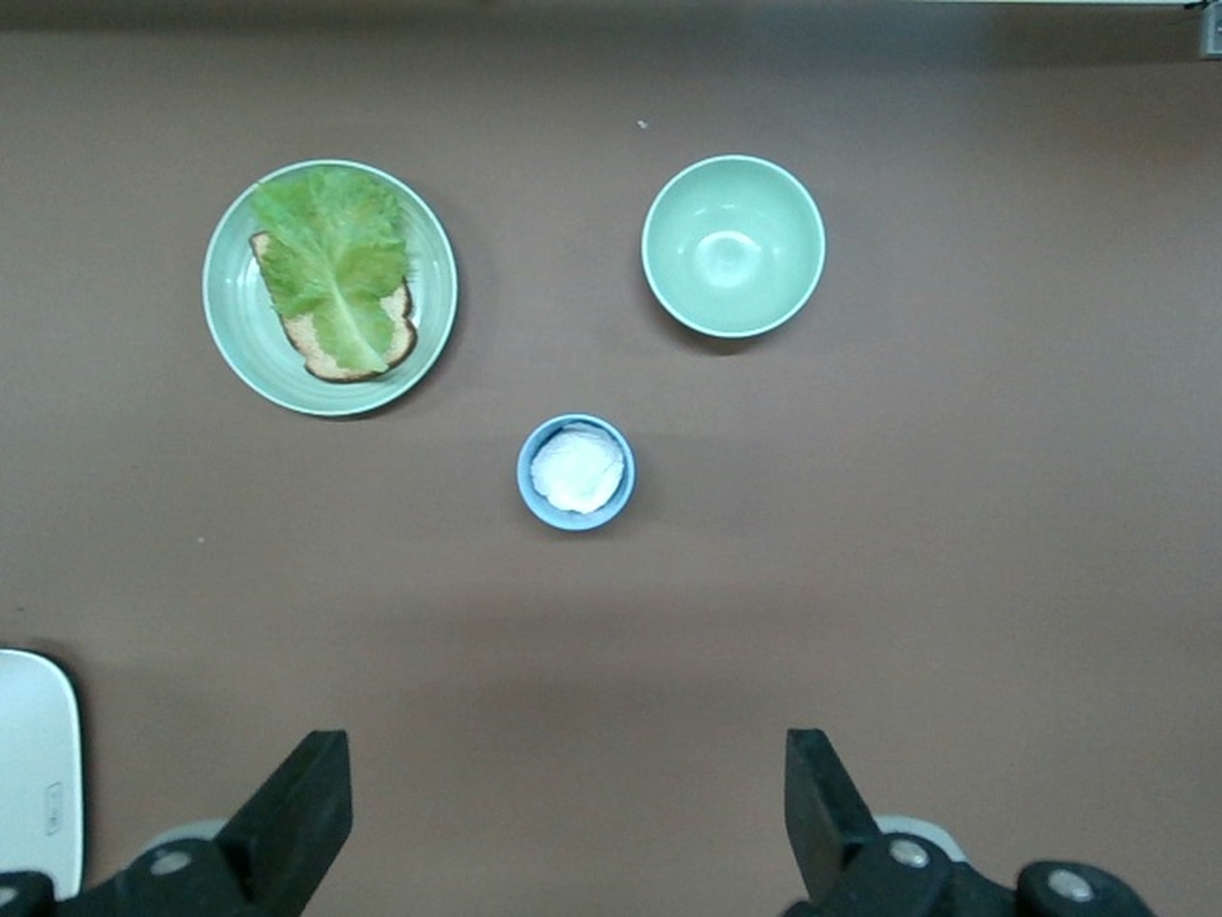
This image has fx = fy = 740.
* **breadth of the pale green bowl at (732, 239):** 0.133 m
* **the pale green bowl at (732, 239) distance from the green plate at (243, 323):** 0.395 m
